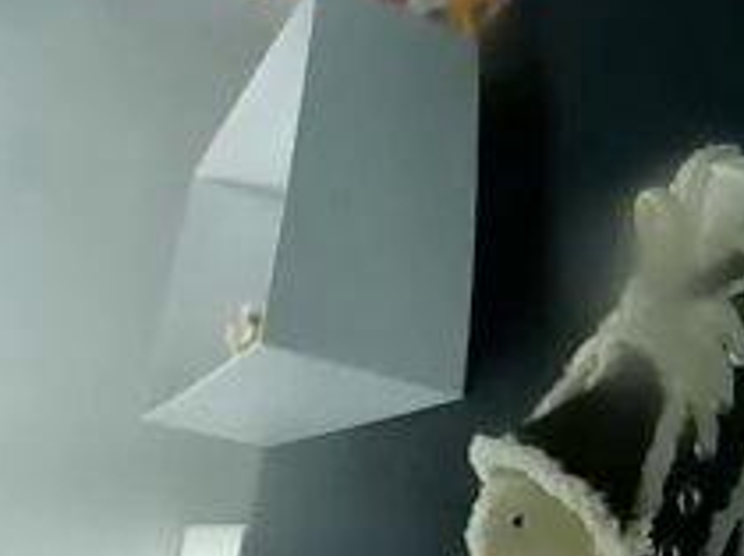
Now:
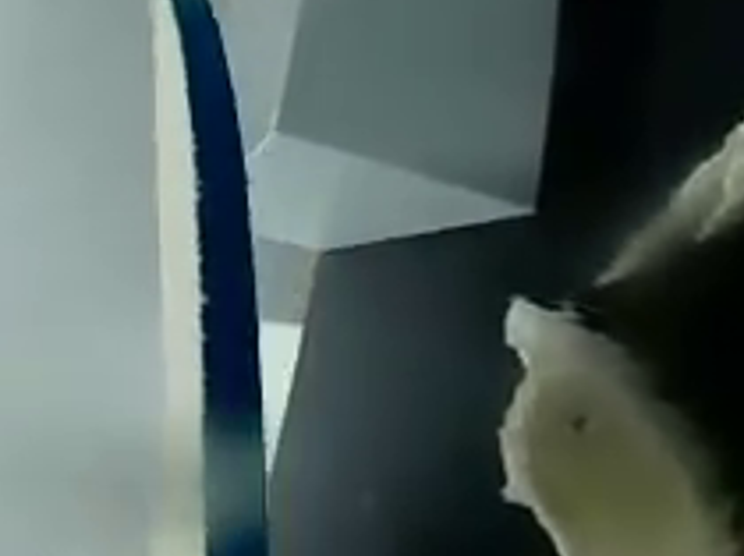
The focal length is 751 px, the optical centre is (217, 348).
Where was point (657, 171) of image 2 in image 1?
[554, 357]
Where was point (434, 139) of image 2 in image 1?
[382, 346]
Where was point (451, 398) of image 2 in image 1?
out of view
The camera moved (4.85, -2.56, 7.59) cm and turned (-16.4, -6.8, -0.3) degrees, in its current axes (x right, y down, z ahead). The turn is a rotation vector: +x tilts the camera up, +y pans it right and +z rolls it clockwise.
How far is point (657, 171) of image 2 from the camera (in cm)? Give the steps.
Same point in image 1: (554, 357)
Lens distortion: too large to triangulate
Depth by eye ~ 25.8 cm
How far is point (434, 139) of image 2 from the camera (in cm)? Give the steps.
Same point in image 1: (382, 346)
Lens distortion: too large to triangulate
Depth by eye ~ 33.9 cm
